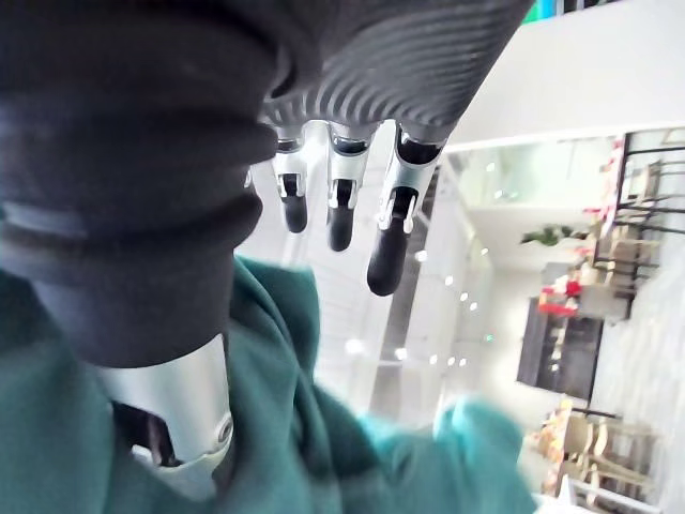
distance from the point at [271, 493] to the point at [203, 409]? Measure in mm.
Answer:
38 millimetres
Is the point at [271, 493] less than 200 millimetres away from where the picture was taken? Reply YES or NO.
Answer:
YES
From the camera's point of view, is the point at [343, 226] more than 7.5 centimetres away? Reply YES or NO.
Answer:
YES
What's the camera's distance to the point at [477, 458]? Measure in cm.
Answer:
15.5 centimetres
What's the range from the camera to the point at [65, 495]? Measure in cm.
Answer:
7.0 centimetres
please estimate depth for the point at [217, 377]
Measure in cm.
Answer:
7.4 centimetres
